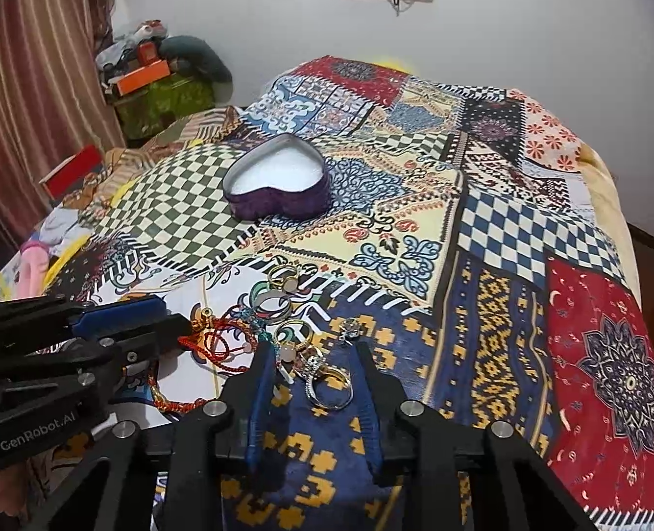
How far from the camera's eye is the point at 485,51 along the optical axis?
926 millimetres

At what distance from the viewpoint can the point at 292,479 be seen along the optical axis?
8.6 cm

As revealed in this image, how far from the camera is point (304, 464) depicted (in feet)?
0.302

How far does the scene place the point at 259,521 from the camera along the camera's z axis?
2.78 inches

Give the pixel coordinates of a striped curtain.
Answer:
[19, 51]

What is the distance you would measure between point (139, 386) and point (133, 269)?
0.157 meters

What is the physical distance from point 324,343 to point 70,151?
194.9 cm

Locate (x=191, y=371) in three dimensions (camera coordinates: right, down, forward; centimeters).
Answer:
(-6.5, 5.1, 12.9)

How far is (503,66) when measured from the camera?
93.8 centimetres

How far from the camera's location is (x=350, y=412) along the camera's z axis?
0.117 m

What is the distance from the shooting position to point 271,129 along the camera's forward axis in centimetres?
49.2

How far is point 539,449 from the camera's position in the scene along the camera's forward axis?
0.098m

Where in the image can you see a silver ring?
[329,386]

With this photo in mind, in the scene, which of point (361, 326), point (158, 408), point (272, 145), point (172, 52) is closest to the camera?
point (158, 408)

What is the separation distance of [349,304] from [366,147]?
0.245 m

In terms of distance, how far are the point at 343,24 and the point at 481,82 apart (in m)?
0.676

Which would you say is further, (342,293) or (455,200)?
(455,200)

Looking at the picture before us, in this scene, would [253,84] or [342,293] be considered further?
[253,84]

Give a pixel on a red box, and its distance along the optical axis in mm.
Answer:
[72,168], 847 mm

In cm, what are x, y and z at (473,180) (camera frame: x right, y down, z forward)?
(17.2, -10.0, 31.6)
